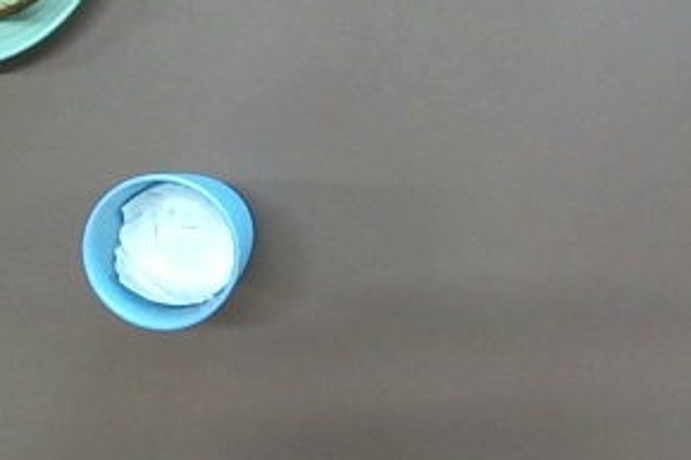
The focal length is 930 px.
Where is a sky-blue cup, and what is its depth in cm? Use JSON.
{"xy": [101, 239], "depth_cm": 47.7}
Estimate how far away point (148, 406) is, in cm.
58.1
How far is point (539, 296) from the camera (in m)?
0.571
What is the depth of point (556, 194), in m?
0.562
